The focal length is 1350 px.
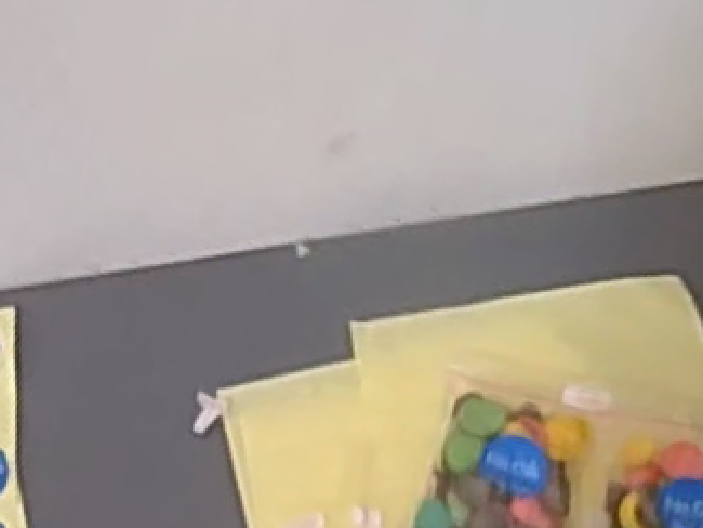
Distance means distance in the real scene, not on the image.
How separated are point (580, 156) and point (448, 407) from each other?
5.65 inches

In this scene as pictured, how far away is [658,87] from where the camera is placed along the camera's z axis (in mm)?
629

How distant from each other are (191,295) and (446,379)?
137 mm

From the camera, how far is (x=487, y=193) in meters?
0.66

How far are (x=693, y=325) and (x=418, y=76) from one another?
0.17 m

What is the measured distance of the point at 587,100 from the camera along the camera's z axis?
623mm

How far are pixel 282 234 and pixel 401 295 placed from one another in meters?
0.07

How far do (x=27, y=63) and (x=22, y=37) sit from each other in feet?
0.05

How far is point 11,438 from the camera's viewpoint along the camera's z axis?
0.61 meters

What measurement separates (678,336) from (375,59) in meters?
0.19

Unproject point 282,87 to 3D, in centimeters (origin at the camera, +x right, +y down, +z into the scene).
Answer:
(-3.0, -7.6, 58.2)

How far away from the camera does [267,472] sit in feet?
1.96

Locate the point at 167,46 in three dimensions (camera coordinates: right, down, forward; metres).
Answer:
(-0.075, -0.089, 0.550)

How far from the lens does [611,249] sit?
2.266 ft

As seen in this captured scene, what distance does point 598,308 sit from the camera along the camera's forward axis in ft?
2.08

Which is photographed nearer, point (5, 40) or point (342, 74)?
point (5, 40)

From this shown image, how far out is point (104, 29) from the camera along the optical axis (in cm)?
53.5

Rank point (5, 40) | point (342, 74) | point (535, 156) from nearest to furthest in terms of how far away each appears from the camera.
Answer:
point (5, 40) → point (342, 74) → point (535, 156)

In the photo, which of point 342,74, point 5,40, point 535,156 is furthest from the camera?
point 535,156

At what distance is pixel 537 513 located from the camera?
1.856 feet

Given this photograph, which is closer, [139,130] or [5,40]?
[5,40]

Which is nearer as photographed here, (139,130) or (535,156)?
(139,130)

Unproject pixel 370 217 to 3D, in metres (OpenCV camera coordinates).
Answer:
(0.009, -0.022, 0.658)
